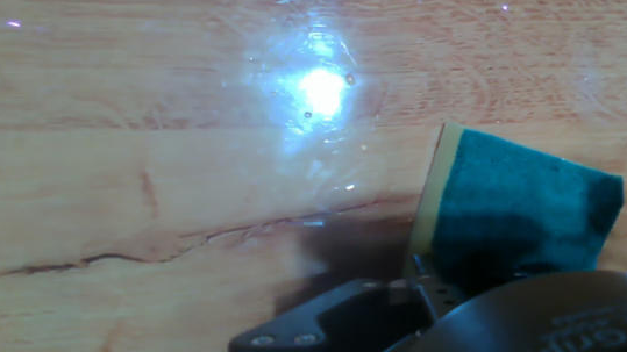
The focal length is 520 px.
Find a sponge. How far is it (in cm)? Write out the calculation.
Location: (518, 212)
Edges: (423, 194), (600, 251)
Apparent size = √((600 - 423)² + (251 - 194)²) = 186 px
Real size ≈ 8.0 cm
Depth = focal length × real size / apparent size = 520 × 8.0 / 186 = 22.4 cm
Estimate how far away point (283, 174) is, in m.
0.227
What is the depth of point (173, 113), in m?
0.223
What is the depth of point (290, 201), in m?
0.227
